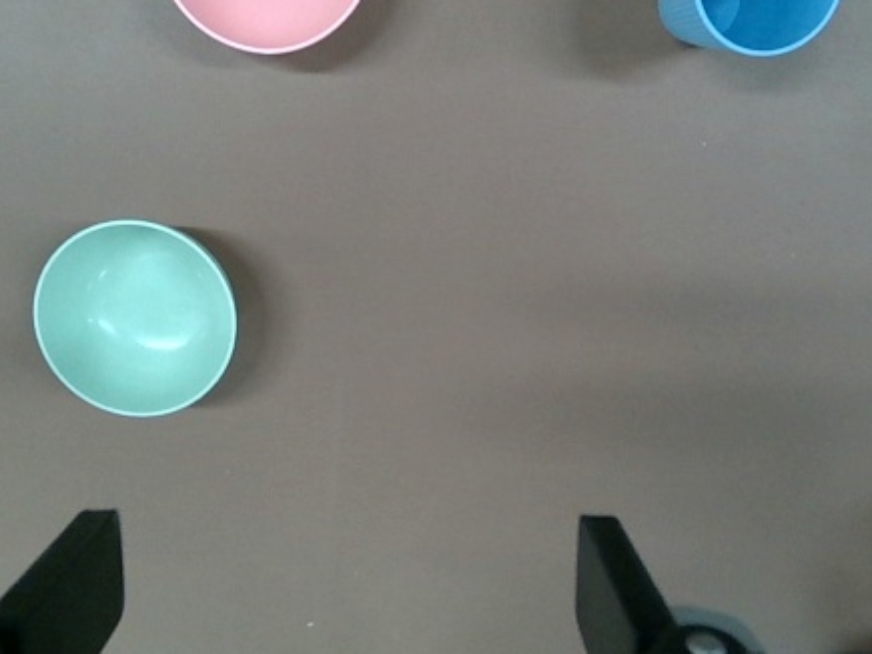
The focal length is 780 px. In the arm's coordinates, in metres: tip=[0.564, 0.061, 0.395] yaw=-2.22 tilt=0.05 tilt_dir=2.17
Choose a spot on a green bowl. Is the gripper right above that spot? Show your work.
Green bowl: pixel (133, 305)
Spot straight below the gripper: (395, 244)
Error right in the picture ≈ -0.192 m
Error up in the picture ≈ -0.043 m
Picture right, in the arm's axes = (cos(yaw), sin(yaw)) = (cos(-2.22), sin(-2.22)) = (-0.605, -0.797)
Picture up, in the arm's axes = (-sin(yaw), cos(yaw)) = (0.797, -0.605)
Move = error right × picture right + error up × picture up = -0.192 × (-0.605, -0.797) + (-0.043) × (0.797, -0.605) = (0.082, 0.179) m
Target = tip + move = (0.564, 0.061) + (0.082, 0.179) = (0.646, 0.240) m
Distance to move = √(0.082² + 0.179²) = 0.197 m
Lined up (within 0.02 m)? 0.197 ≥ 0.02, so no
